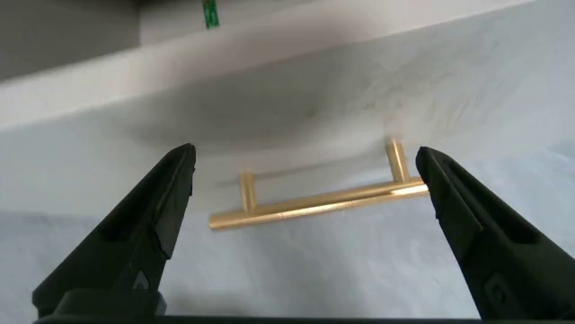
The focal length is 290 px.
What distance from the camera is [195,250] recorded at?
0.271 meters

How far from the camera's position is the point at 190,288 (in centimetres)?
25.7

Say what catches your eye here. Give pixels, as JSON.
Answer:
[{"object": "gold handle", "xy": [318, 202]}]

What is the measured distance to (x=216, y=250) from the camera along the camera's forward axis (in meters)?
0.272
